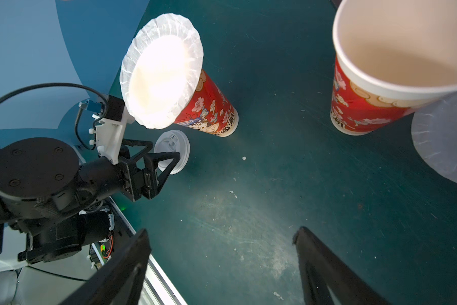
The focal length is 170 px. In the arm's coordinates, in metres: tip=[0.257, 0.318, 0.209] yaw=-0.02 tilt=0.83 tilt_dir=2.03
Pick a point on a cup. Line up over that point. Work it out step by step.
Cup: pixel (398, 39)
Going straight down, the gripper lands at: (275, 212)
Error right in the image: about 0.108 m
Error up in the image: about 0.114 m
Image right, in the arm's axes = (cos(yaw), sin(yaw)) = (cos(-0.02), sin(-0.02)) = (1.000, -0.020)
Image up, in the arm's axes = (-sin(yaw), cos(yaw)) = (0.020, 1.000)
Move = error right * image right + error up * image up = 0.108 * (1.000, -0.020) + 0.114 * (0.020, 1.000) = (0.110, 0.112) m
Target = tip + move = (0.257, 0.318) + (0.110, 0.112) = (0.367, 0.430) m
Length of the move = sqrt(0.110^2 + 0.112^2) = 0.157 m
Lined up to begin with (within 0.02 m)? 0.157 >= 0.02, so no
